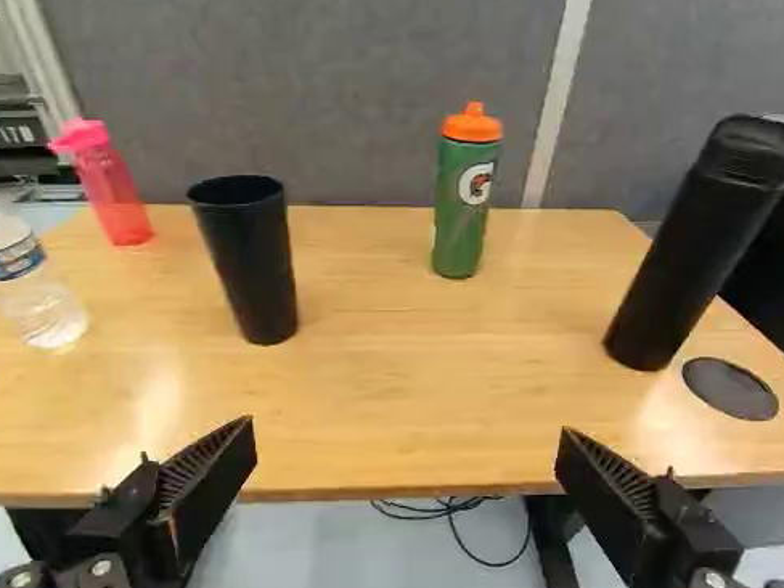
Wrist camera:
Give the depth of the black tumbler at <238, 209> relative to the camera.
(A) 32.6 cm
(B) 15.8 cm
(A)
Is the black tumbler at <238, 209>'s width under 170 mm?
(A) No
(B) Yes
(B)
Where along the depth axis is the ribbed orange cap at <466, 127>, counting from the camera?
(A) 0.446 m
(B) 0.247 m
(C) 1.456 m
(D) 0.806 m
(A)
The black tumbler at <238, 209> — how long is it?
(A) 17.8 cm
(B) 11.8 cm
(A)
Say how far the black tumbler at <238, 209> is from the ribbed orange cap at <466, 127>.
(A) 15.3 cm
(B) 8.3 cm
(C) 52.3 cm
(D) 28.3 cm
(D)
